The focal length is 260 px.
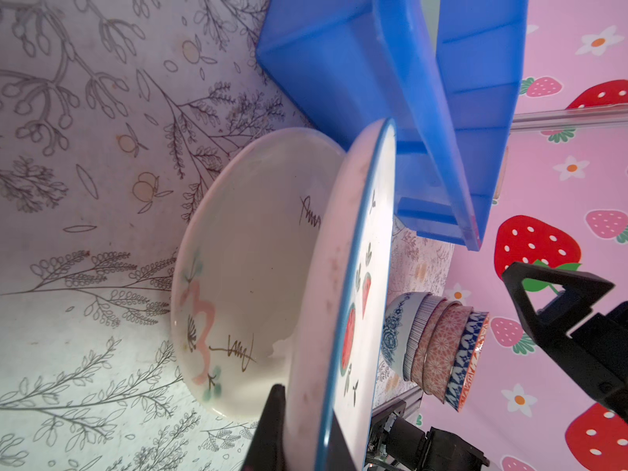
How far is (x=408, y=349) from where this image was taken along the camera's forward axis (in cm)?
32.2

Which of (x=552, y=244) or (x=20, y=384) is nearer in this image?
(x=20, y=384)

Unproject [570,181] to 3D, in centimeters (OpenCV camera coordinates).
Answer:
(64.2, -12.6, 70.9)

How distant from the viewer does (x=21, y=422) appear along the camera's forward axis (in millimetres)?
99

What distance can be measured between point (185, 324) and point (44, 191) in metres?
0.078

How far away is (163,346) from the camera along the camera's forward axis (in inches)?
5.67

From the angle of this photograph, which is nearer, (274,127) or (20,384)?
(20,384)

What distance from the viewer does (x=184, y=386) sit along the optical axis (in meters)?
0.158

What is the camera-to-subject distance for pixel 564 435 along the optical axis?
58.2 centimetres

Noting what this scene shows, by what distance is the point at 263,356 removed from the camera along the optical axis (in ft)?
0.650

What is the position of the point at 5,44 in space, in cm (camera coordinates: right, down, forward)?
(-10.4, -6.1, 8.6)

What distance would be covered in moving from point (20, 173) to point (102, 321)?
0.065 metres

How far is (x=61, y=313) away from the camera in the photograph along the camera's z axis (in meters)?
0.106

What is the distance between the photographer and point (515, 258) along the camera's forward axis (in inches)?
28.52

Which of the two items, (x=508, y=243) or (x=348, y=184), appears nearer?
(x=348, y=184)

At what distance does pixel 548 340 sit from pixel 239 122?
29.0cm

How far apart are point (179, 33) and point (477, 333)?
34.9 centimetres
